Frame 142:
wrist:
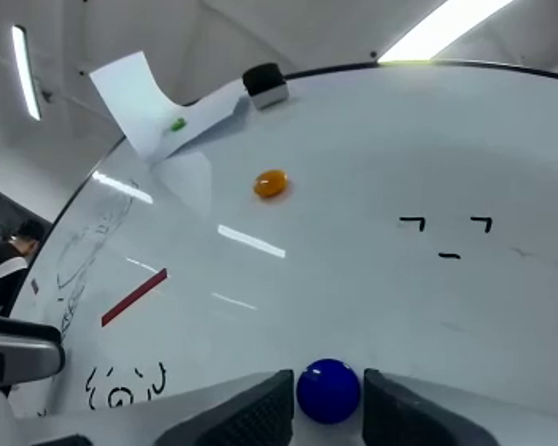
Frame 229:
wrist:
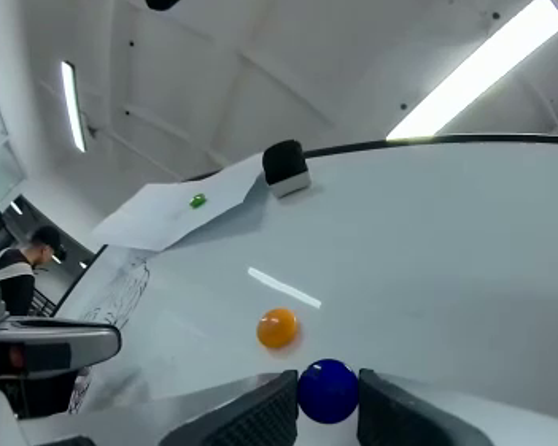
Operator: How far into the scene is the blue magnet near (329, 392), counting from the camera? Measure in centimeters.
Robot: 9.1
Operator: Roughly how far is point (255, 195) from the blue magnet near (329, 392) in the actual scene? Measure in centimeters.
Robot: 28.2
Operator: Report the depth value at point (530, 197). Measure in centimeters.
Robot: 14.6
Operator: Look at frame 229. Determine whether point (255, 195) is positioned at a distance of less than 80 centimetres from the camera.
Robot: Yes
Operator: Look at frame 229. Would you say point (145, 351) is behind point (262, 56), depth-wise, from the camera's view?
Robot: No
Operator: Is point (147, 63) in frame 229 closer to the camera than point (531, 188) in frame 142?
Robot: No
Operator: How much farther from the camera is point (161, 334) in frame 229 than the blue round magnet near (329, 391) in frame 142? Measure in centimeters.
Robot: 11.3
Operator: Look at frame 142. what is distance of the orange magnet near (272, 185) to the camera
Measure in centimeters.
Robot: 19.6
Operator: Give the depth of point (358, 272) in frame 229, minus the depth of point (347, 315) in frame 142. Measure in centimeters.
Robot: 5.5
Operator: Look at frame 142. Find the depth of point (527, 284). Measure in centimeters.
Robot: 8.3
